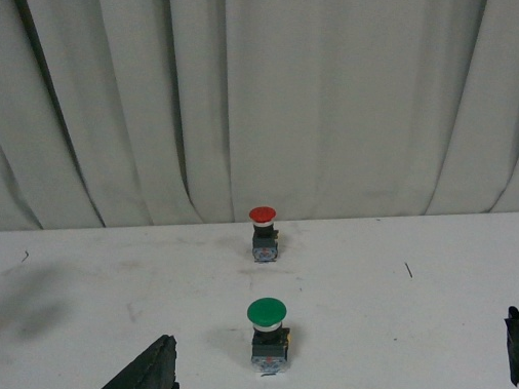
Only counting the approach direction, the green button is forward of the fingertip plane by 23.1 centimetres.
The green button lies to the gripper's left.
